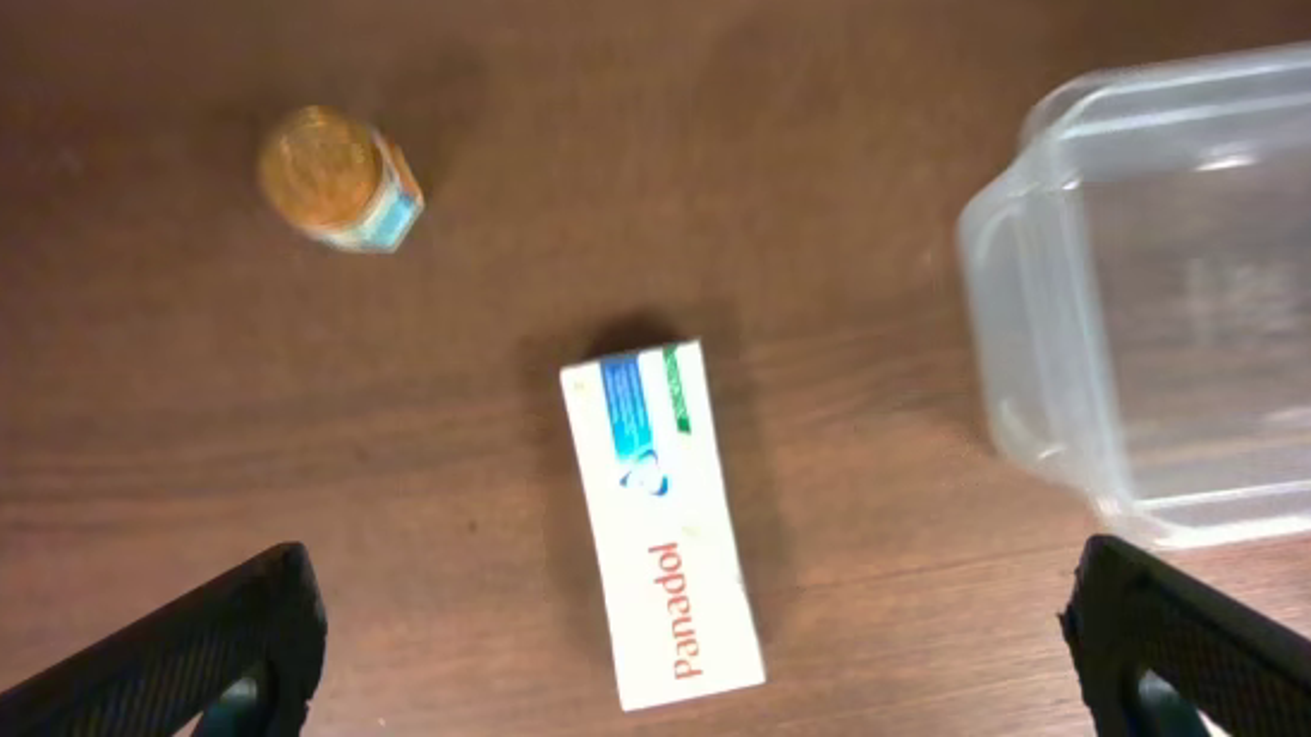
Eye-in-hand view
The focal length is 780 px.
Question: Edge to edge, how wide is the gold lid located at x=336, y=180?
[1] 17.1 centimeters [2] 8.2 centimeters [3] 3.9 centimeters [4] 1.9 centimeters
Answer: [3]

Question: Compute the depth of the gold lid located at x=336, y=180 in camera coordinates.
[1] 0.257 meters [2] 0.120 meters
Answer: [1]

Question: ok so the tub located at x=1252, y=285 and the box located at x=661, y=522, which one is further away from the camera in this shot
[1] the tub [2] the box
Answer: [1]

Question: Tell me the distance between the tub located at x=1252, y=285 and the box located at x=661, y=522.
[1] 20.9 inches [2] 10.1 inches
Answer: [2]

